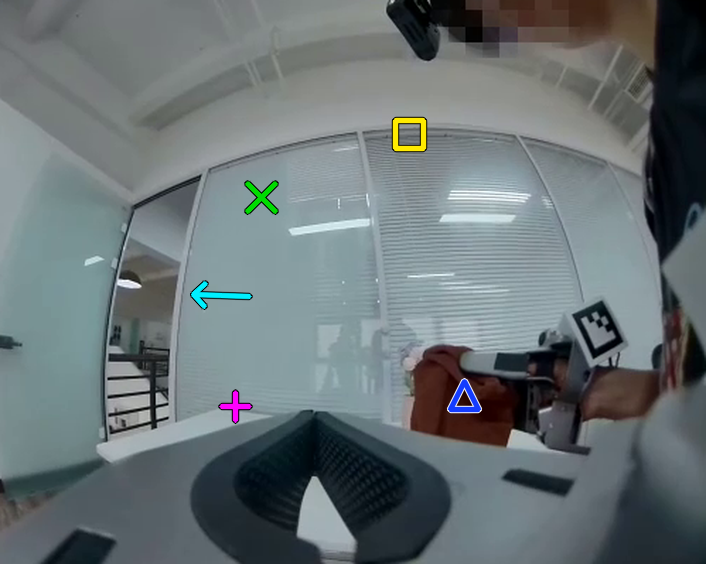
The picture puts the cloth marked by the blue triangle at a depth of 21.7cm.
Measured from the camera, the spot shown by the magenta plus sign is 83.3cm away.
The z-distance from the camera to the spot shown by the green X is 116.5cm.
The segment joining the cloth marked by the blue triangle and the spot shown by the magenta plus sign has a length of 104.6cm.
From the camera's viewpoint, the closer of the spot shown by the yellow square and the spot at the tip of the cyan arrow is the spot at the tip of the cyan arrow.
